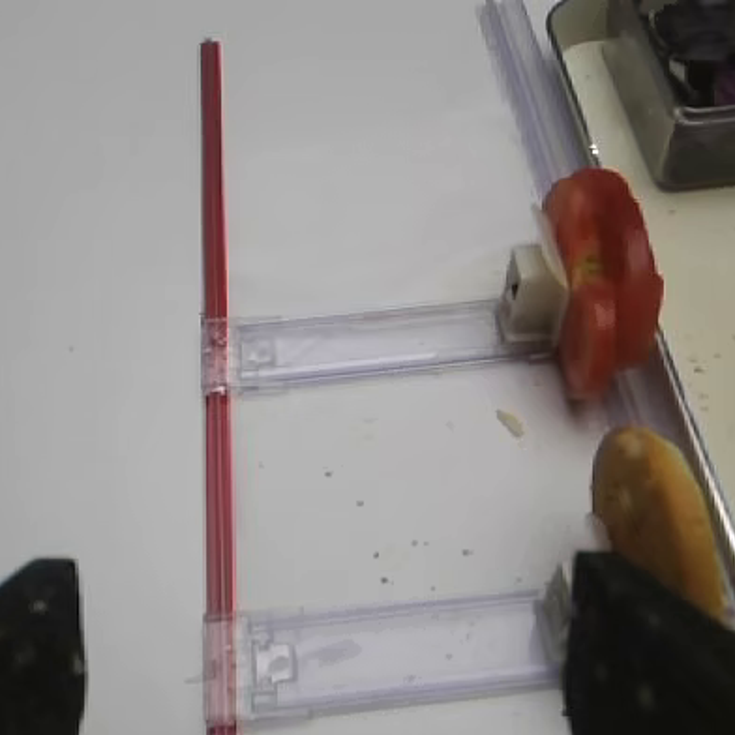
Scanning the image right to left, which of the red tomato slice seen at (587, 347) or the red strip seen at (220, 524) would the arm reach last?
The red strip.
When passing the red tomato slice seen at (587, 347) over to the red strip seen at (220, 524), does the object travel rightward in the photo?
No.
